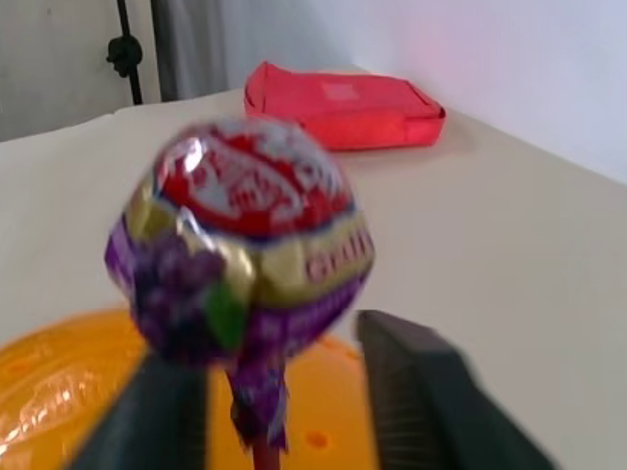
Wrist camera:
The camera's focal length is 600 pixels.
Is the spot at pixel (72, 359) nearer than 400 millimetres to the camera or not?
Yes

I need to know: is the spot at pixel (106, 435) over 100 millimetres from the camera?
No

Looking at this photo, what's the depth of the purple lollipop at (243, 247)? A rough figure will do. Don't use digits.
Sixty-eight millimetres

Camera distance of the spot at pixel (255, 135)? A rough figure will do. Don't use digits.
Seventy-eight millimetres

